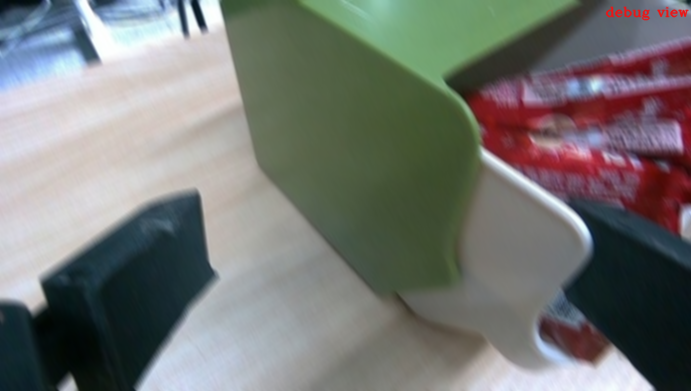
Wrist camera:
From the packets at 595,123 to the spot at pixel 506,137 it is 3.0 centimeters.
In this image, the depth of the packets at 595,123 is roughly 12.8 centimeters.
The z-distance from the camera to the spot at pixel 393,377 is 16.2 centimeters.
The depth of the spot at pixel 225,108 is 27.1 centimeters.
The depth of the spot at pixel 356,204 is 14.9 centimeters.
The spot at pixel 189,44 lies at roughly 32.3 centimeters from the camera.
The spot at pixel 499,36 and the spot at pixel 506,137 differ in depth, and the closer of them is the spot at pixel 499,36.
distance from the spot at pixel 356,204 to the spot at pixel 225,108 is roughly 17.1 centimeters
